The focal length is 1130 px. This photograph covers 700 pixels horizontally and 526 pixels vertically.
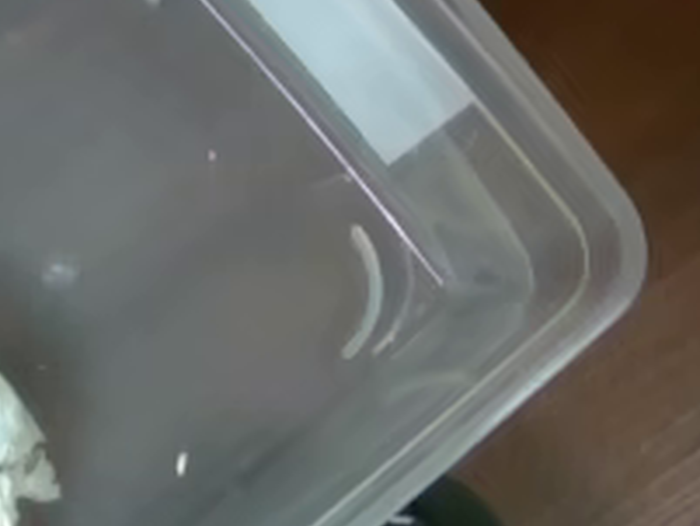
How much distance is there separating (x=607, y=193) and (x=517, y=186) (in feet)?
0.087

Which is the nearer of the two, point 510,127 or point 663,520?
point 510,127

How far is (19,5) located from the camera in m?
0.332

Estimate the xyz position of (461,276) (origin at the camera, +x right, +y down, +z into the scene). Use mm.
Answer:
(29, 4, 336)

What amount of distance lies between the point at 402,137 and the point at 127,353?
99 millimetres

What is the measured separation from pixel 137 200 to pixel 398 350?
8.8 centimetres

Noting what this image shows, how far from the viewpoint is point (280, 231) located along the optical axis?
0.340 meters

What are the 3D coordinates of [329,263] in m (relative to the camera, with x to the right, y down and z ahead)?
(-0.007, 0.000, 0.342)

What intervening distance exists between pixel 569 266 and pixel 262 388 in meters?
0.106

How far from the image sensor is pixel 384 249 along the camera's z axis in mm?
346

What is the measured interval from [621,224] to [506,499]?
12.4cm

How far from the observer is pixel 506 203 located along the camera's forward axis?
0.285 metres

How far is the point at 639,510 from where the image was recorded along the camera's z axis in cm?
35.6

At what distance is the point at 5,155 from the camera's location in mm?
326

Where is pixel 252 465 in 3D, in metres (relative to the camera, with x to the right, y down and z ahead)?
(-0.029, 0.058, 0.330)

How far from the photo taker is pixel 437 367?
333mm

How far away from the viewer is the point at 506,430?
1.154 feet

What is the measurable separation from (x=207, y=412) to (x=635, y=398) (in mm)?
126

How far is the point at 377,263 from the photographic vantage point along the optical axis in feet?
1.132
